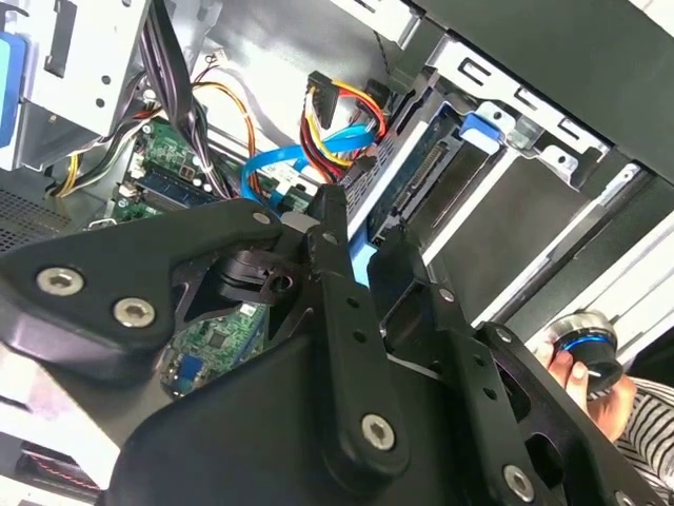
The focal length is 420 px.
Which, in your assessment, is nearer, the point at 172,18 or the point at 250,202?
the point at 250,202

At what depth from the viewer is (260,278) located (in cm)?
10.6

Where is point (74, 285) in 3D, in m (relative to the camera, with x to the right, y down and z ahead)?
(-0.040, 0.005, 0.064)

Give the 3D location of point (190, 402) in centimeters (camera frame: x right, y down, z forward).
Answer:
(-2.1, 2.2, 6.2)

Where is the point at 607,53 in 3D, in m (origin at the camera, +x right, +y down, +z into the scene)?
(0.093, -0.068, 0.141)

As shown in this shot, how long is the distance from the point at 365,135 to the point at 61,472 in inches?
12.91

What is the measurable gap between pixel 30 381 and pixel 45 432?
0.01 meters

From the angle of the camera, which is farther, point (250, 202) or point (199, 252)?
point (250, 202)

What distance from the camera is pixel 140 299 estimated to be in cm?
6.8

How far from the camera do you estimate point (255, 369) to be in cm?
7.2

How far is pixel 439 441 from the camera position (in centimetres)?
7.6

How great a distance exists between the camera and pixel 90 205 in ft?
1.14

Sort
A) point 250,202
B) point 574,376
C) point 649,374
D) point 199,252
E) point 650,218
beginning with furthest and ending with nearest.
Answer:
point 649,374 > point 574,376 > point 650,218 > point 250,202 > point 199,252

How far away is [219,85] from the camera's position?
29.2cm

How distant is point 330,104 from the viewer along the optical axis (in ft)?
0.63

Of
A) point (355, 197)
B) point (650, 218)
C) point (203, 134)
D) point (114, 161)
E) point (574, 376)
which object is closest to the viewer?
point (650, 218)

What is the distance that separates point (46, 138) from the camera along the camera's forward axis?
0.651 ft

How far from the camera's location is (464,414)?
77mm

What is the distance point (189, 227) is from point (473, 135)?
0.12m

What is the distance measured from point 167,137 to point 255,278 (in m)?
0.26

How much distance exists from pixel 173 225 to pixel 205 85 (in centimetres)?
23.8

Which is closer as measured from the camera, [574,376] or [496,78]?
[496,78]

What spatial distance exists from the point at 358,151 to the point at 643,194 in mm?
138
